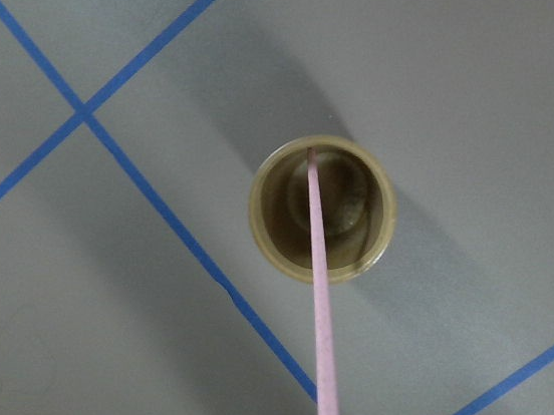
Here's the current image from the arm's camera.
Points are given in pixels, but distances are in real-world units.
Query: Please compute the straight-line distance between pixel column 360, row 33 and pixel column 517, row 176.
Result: 165 mm
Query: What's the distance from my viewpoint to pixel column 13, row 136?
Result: 406 mm
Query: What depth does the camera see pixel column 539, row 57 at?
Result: 340 mm
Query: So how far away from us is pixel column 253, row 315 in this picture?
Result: 396 mm
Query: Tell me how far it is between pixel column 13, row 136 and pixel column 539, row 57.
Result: 432 mm
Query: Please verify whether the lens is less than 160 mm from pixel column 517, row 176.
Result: No
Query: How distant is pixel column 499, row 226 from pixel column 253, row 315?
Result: 212 mm
